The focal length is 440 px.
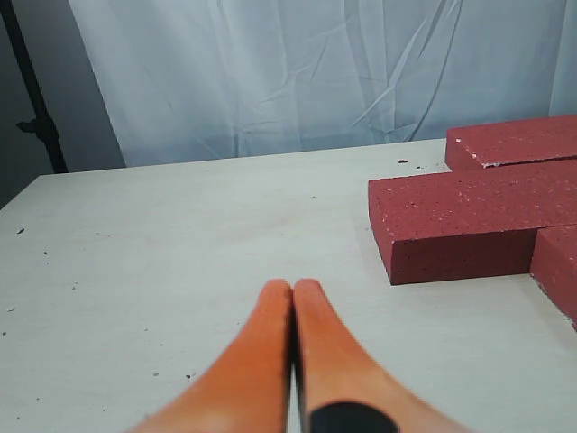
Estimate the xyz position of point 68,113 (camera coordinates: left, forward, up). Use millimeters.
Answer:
(364, 749, 139)

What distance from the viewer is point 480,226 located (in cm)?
39.1

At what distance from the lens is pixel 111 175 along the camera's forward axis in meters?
0.70

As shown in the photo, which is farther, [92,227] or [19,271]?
[92,227]

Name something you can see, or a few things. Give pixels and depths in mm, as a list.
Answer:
- black stand pole (32, 100): 718 mm

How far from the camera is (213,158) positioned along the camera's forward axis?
2.530 ft

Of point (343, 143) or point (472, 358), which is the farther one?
point (343, 143)

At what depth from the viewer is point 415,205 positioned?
434 mm

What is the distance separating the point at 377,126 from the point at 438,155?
13.7 centimetres

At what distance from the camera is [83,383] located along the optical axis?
0.34 meters

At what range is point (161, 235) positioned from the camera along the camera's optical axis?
1.718ft

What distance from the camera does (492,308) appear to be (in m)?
0.37

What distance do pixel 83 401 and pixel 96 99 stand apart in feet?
1.76

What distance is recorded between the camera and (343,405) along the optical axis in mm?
64

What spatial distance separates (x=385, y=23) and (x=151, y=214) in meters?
0.43

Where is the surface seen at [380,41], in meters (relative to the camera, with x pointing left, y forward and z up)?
(-0.143, 0.677, 0.235)

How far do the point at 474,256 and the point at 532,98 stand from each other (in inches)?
17.56

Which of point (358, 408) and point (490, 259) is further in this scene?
point (490, 259)
